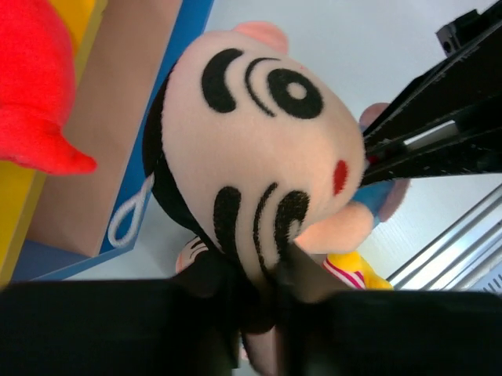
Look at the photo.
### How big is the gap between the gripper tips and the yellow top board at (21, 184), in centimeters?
14.5

